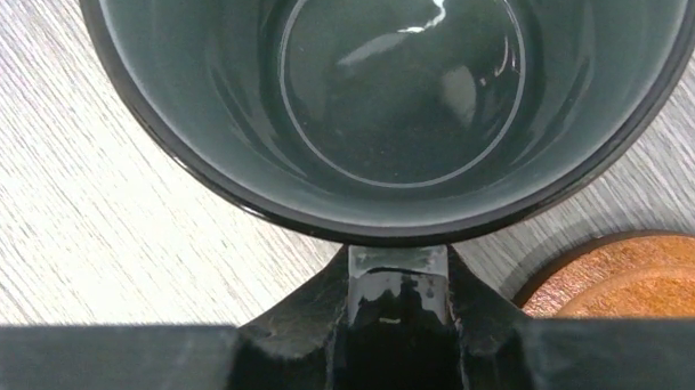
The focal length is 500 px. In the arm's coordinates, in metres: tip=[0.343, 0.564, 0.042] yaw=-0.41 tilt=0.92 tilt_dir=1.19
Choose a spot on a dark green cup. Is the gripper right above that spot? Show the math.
Dark green cup: at (394, 65)
Going straight down, the gripper lands at: (400, 244)
Gap right in the picture ≈ -0.002 m
Gap up in the picture ≈ 0.055 m
Picture right, in the arm's axes = (cos(yaw), sin(yaw)) = (cos(-0.41), sin(-0.41)) = (0.917, -0.399)
Picture up, in the arm's axes = (-sin(yaw), cos(yaw)) = (0.399, 0.917)
Move = gap right × picture right + gap up × picture up = -0.002 × (0.917, -0.399) + 0.055 × (0.399, 0.917) = (0.020, 0.051) m
Goal = tip + move = (0.343, 0.564) + (0.020, 0.051) = (0.363, 0.615) m
Distance to move = √(0.020² + 0.051²) = 0.055 m
Lined up (within 0.02 m)? 0.055 ≥ 0.02, so no
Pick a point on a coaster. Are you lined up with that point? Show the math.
Coaster: at (639, 275)
Going straight down, the gripper lands at: (400, 244)
Gap right in the picture ≈ 0.074 m
Gap up in the picture ≈ -0.009 m
Picture right, in the arm's axes = (cos(yaw), sin(yaw)) = (cos(-0.41), sin(-0.41)) = (0.917, -0.399)
Picture up, in the arm's axes = (-sin(yaw), cos(yaw)) = (0.399, 0.917)
Move = gap right × picture right + gap up × picture up = 0.074 × (0.917, -0.399) + (-0.009) × (0.399, 0.917) = (0.064, -0.038) m
Goal = tip + move = (0.343, 0.564) + (0.064, -0.038) = (0.407, 0.526) m
Distance to move = √(0.064² + (-0.038)²) = 0.074 m
Lined up (within 0.02 m)? 0.074 ≥ 0.02, so no
